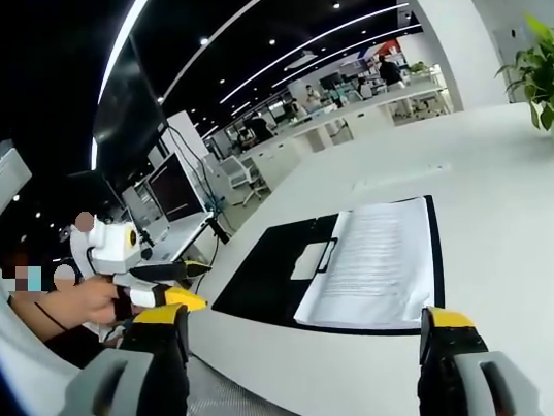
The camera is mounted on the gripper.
pages (x, y): (373, 257)
point (363, 66) depth value (cm): 396.0
